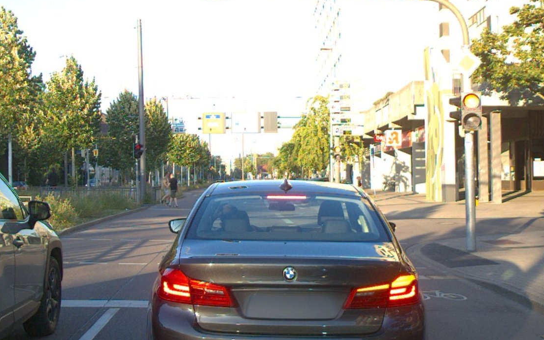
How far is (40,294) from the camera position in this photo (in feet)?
22.7

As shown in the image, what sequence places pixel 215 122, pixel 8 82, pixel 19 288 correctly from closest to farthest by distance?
pixel 19 288 → pixel 8 82 → pixel 215 122

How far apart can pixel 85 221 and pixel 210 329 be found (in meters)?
20.0

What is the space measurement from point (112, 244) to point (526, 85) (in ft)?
73.6

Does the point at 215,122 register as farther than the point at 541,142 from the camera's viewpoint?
Yes

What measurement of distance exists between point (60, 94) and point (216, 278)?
31.1 metres

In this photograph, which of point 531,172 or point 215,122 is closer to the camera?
point 531,172

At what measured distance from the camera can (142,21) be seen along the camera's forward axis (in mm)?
44703

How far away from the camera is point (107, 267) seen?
517 inches

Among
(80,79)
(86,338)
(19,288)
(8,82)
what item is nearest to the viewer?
(19,288)

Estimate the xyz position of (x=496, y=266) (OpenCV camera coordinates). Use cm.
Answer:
(381, 156, 1364)

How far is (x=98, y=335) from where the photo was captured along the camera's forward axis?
7591mm

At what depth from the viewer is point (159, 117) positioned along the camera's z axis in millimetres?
61683

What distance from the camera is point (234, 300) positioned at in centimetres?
453

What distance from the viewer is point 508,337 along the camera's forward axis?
780cm

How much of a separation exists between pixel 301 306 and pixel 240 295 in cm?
36

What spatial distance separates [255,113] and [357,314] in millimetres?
70878

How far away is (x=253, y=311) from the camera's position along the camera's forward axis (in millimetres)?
4601

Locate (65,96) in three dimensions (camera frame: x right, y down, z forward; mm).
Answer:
(-8891, -2994, 33965)

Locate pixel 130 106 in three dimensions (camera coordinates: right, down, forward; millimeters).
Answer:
(-9274, -3983, 51835)

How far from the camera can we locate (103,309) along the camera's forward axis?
9.02 meters

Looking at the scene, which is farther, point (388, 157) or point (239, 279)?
point (388, 157)

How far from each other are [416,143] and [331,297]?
171 feet
